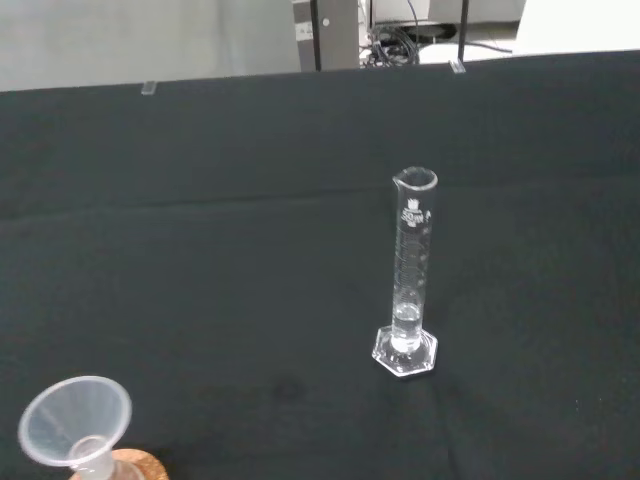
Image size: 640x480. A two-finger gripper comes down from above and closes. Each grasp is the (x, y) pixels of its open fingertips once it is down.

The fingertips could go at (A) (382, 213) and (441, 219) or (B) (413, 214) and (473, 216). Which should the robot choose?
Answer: A

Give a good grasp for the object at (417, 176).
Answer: [[378, 211], [447, 216]]

